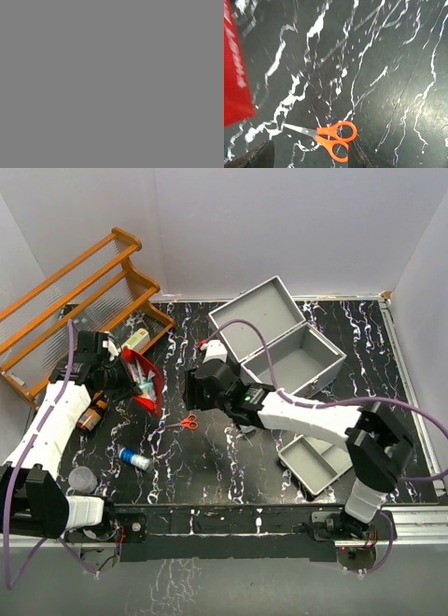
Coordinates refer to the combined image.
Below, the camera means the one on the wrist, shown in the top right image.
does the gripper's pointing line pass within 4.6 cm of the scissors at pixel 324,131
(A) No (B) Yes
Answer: (A)
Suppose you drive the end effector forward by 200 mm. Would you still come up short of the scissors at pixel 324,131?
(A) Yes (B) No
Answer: (B)
